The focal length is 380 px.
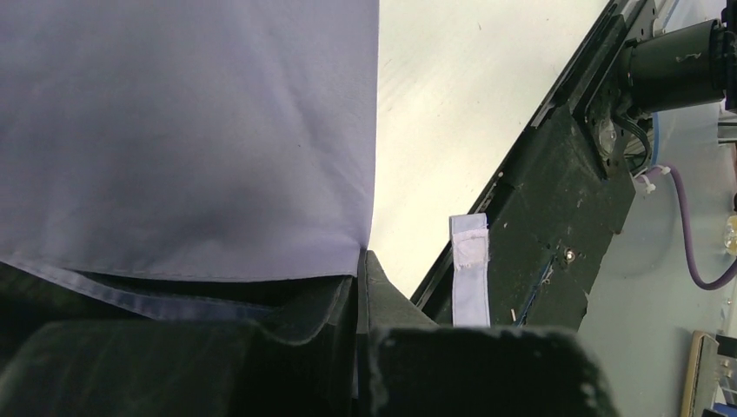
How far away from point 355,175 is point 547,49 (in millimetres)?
191

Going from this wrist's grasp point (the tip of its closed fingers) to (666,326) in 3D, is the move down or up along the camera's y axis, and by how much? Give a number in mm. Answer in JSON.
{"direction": "down", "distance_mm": 112}

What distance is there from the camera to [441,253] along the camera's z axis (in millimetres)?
201

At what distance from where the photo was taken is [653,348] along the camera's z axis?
0.401 m

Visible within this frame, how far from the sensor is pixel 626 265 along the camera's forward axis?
351 mm

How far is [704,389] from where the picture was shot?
1.559 ft

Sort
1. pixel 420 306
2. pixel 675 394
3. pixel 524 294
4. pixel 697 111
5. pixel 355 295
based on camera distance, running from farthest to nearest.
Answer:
1. pixel 697 111
2. pixel 675 394
3. pixel 524 294
4. pixel 420 306
5. pixel 355 295

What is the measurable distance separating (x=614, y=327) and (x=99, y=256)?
385 millimetres

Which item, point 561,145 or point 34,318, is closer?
point 34,318

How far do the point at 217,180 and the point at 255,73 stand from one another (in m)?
0.043

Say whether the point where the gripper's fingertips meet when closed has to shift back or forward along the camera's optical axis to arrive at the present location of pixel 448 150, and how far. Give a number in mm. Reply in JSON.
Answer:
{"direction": "forward", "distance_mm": 53}

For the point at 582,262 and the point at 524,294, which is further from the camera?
the point at 582,262

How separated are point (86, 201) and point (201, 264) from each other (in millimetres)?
40

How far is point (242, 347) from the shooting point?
3.3cm

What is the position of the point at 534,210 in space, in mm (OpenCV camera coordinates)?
(109, -2, 253)

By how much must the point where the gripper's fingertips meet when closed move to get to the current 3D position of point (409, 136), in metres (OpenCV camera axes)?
(0.022, -0.054, 0.036)

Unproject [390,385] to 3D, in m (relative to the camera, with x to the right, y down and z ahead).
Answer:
(0.001, 0.014, 0.030)

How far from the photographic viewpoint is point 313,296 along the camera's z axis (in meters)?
0.094

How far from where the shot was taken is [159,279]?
0.415 feet

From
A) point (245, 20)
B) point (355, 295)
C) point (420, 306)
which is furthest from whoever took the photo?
point (420, 306)

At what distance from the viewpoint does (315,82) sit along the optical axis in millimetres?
156

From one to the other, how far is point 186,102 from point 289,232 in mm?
59

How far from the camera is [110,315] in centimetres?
11.7

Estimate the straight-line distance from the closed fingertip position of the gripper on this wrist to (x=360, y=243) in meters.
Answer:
0.019

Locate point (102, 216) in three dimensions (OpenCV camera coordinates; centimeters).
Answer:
(-8.6, 0.1, 11.8)

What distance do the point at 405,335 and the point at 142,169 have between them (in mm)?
122
